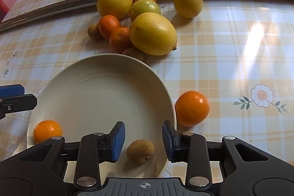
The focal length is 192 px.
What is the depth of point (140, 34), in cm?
22.4
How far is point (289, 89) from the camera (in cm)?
18.9
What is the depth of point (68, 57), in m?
0.31
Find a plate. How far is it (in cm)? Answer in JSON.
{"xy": [90, 81], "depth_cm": 26.1}
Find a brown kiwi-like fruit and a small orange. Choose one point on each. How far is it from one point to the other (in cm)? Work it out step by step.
Brown kiwi-like fruit: at (140, 151), depth ≈ 18.0 cm
Small orange: at (48, 130), depth ≈ 21.0 cm
Difference across the image ≈ 11.5 cm
Depth difference = 21.0 − 18.0 = 3.0 cm
Total distance = √(difference across the image² + depth difference²) = √(11.5² + 3.0²) = 11.9 cm
